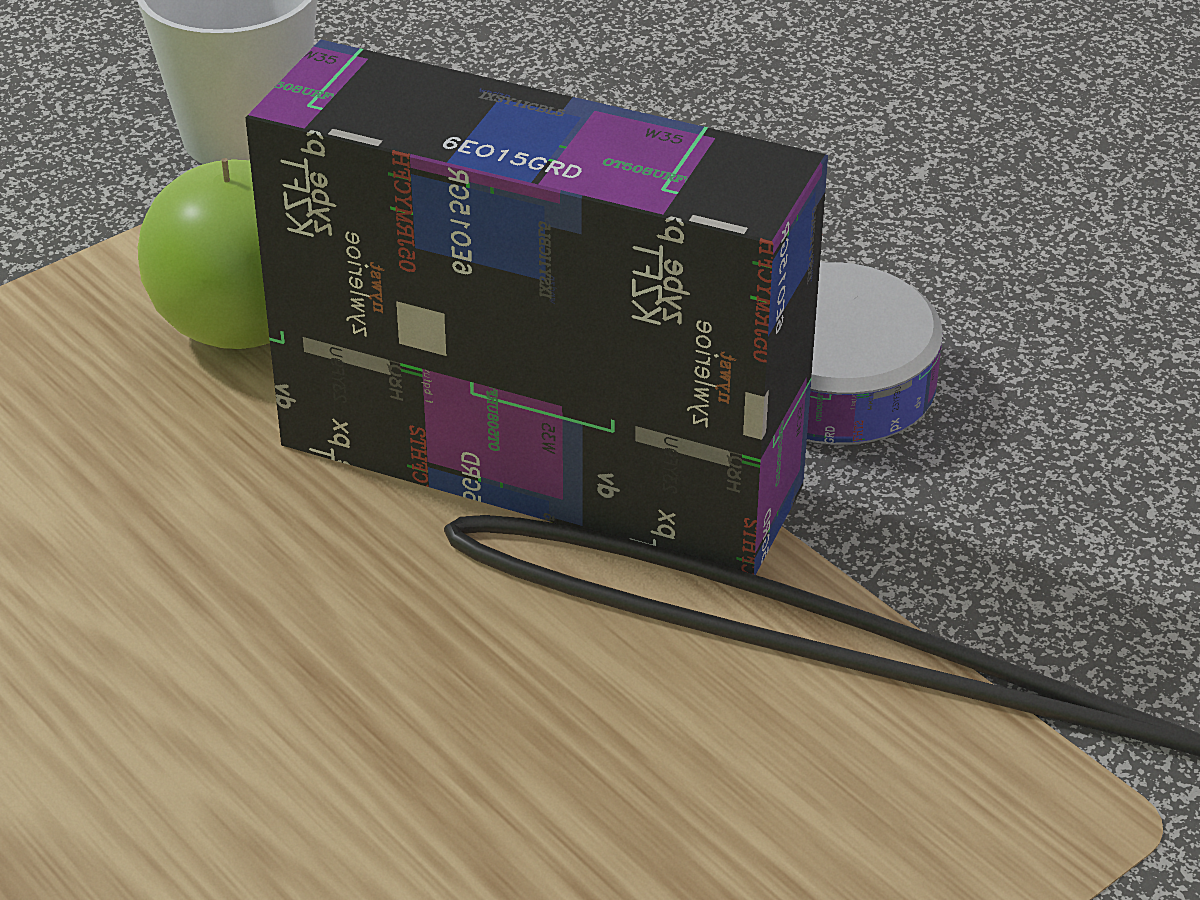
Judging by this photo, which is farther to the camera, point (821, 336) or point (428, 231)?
point (821, 336)

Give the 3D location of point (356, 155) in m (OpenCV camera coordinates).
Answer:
(-0.087, -0.105, 0.867)

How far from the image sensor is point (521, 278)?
0.872m

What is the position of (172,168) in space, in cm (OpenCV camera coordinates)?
(-19.8, -13.1, 113.0)

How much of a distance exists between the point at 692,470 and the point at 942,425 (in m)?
0.142

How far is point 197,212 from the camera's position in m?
0.981

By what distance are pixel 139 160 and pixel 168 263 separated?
0.553ft

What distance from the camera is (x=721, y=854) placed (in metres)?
0.819

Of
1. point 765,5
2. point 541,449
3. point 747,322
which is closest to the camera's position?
point 747,322

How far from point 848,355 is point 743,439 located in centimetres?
10.8

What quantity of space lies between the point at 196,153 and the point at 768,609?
0.388m

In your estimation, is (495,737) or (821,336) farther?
(821,336)

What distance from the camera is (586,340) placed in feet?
2.881

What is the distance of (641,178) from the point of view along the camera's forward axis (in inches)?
33.32

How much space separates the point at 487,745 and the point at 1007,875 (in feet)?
0.606

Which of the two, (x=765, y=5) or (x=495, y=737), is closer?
(x=495, y=737)

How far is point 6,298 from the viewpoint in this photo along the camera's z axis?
3.454 feet

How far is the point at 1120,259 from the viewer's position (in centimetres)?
107.8

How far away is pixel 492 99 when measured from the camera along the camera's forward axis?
0.884m

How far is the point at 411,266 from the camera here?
890mm

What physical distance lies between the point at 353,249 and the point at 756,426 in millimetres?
162

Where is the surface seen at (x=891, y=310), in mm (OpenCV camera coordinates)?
(119, -57, 991)

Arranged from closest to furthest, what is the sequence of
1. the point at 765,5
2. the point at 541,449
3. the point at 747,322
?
the point at 747,322, the point at 541,449, the point at 765,5
